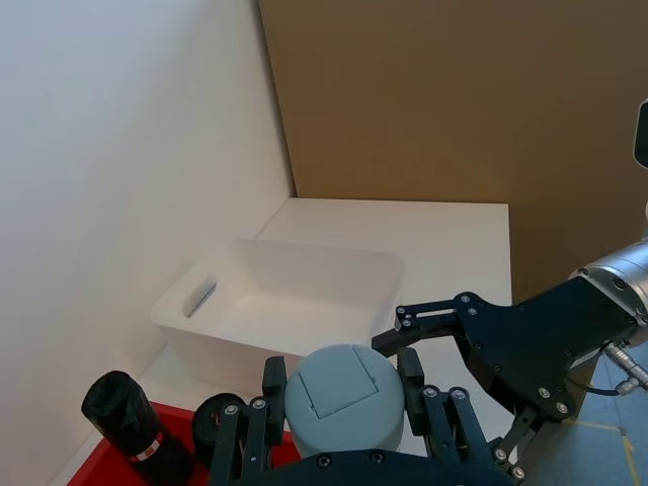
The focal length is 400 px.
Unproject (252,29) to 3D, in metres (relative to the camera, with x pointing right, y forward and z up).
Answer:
(-0.147, 0.798, 0.418)

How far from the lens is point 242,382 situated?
496 mm

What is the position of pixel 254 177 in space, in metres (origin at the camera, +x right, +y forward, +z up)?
(-0.151, 0.847, 0.127)

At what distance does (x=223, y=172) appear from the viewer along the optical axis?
739 mm

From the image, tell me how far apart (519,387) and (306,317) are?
431mm

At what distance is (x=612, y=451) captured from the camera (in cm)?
102.1

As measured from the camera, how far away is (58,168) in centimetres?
44.5

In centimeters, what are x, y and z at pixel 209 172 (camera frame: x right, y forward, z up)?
(-20.5, 70.0, 11.4)

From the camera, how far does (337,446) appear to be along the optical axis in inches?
6.02

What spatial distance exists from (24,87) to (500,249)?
28.00 inches

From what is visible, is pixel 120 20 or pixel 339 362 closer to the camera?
pixel 339 362

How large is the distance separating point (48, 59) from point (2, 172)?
0.135 m

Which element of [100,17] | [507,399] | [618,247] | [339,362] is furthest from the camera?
[618,247]

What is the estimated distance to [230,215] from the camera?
2.524 ft

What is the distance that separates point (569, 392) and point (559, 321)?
45 mm

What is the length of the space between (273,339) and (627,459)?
101.9cm

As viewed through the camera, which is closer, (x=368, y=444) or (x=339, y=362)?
(x=368, y=444)

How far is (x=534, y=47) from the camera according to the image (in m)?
0.669

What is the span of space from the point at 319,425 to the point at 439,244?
0.629 meters

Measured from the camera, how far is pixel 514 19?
0.657m

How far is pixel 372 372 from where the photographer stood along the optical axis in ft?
0.558

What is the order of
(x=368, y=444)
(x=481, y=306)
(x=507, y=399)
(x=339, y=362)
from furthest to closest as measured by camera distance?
(x=481, y=306) > (x=507, y=399) > (x=339, y=362) > (x=368, y=444)

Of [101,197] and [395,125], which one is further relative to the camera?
[395,125]
